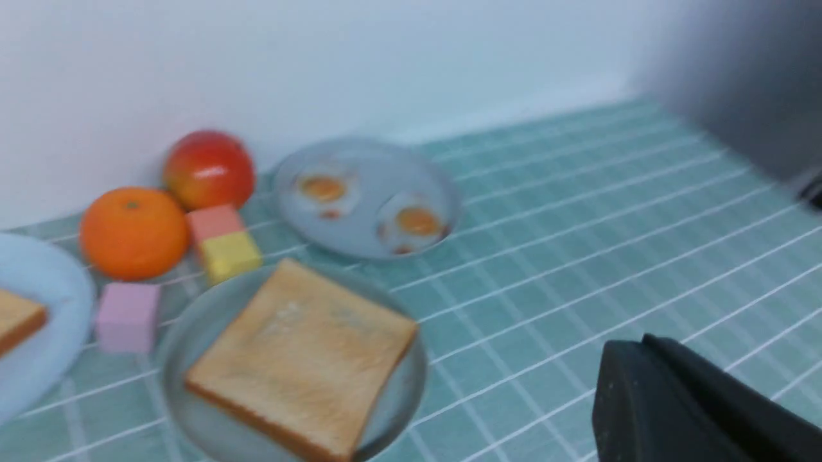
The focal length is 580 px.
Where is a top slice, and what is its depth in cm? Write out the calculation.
Location: (295, 367)
Endpoints: (261, 430), (337, 284)
Size in the image = sqrt((337 - 261)^2 + (430 - 284)^2) = 165 px
Physical size ≈ 11.1 cm
Depth = focal length * physical size / size in the image = 580 * 11.1 / 165 = 39.0 cm
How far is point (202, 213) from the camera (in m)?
0.481
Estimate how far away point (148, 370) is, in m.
0.406
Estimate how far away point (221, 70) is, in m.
0.494
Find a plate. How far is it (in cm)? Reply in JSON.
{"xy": [229, 441], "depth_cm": 37.2}
